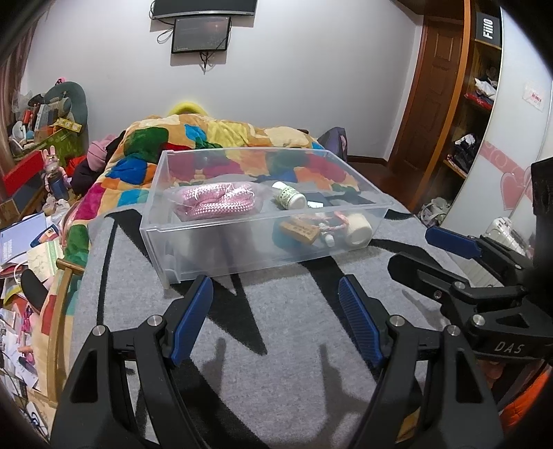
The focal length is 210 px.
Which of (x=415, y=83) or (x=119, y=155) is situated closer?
(x=119, y=155)

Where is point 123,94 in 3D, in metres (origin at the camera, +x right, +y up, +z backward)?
(-1.137, 0.961, -1.040)

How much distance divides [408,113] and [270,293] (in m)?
2.504

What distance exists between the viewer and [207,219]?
15.2cm

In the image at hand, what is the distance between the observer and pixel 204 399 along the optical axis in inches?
4.29

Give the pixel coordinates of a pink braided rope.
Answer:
[217, 202]

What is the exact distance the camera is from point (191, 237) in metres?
0.155

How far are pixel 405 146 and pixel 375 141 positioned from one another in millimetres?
370

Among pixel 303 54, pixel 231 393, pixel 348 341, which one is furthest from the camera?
pixel 303 54

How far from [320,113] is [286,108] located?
0.345m

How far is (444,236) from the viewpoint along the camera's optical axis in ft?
0.498

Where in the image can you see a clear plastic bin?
(242, 248)

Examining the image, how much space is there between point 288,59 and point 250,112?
55.4 centimetres

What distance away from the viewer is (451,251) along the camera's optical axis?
147 millimetres

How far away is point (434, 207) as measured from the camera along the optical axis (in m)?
1.259

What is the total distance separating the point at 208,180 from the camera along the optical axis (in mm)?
287

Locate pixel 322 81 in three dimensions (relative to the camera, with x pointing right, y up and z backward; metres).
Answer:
(0.396, 1.228, -1.511)

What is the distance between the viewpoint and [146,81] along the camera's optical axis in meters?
1.070

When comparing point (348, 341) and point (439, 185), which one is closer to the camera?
point (348, 341)
